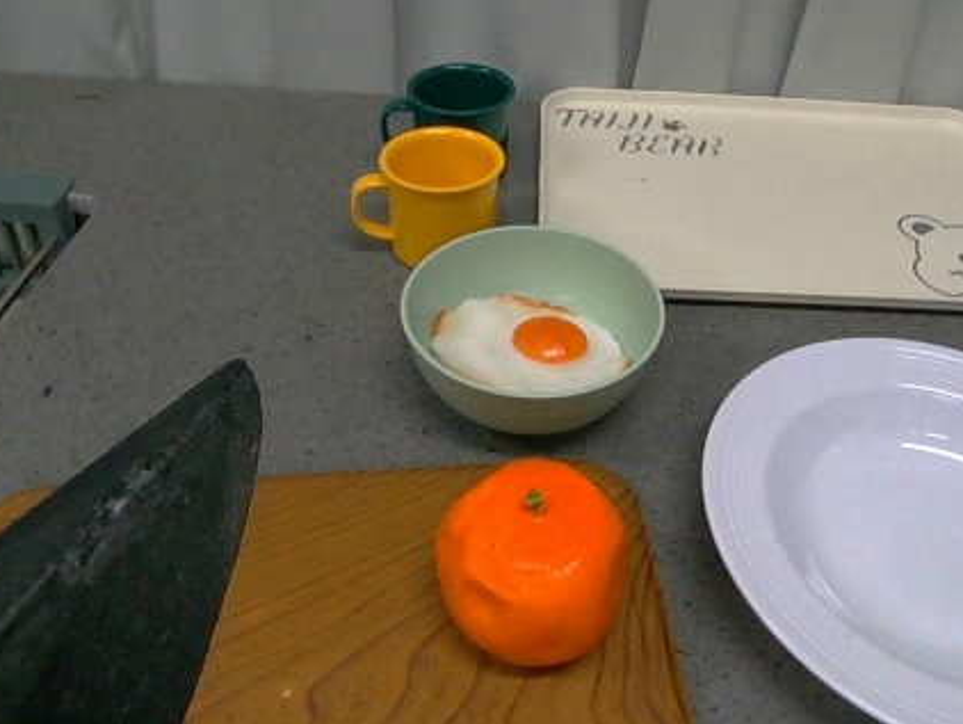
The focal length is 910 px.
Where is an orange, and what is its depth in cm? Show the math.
Position in the image: (532, 556)
Edges: (464, 493), (606, 636)
Size in pixels = √((606 − 464)² + (636 − 493)²) = 202 px
Actual size ≈ 7.3 cm
Depth = focal length × actual size ÷ size in pixels = 910 × 7.3 ÷ 202 = 32.9 cm
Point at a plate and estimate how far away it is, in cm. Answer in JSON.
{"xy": [866, 489], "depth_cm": 43.8}
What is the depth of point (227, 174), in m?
0.658
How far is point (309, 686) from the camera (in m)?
0.333
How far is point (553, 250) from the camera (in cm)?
51.2
